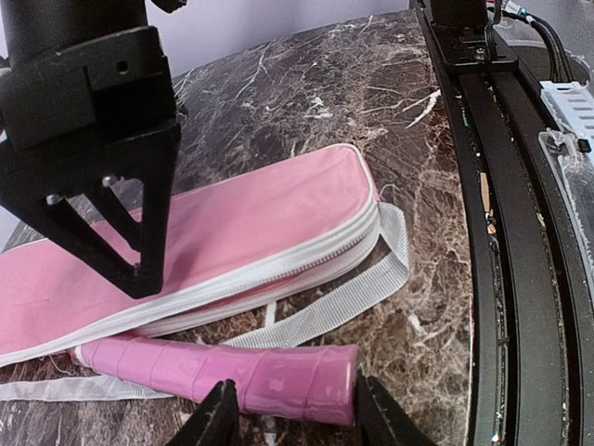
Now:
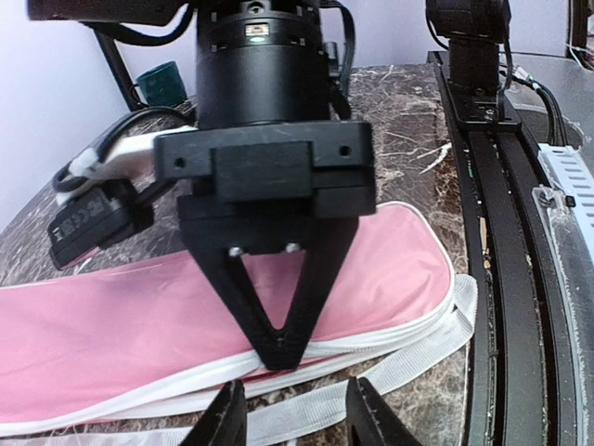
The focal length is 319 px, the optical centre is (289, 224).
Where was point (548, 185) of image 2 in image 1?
[557, 128]
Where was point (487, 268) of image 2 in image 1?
[492, 234]
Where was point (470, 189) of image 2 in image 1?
[465, 140]
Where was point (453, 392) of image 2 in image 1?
[454, 394]
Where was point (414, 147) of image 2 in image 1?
[398, 99]
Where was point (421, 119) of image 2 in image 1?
[405, 67]
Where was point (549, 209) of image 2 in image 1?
[561, 157]
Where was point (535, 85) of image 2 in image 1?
[528, 19]
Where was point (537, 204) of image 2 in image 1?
[546, 152]
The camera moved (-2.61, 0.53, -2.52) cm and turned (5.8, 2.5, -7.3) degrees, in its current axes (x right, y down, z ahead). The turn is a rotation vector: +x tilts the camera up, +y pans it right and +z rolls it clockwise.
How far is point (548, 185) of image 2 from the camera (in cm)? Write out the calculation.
Match in image 1: (557, 128)
Lens distortion: too large to triangulate
Estimated depth ≈ 19.0 cm
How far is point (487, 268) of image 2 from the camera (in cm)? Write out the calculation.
Match in image 1: (492, 234)
Lens distortion: too large to triangulate
Estimated depth ≈ 17.1 cm
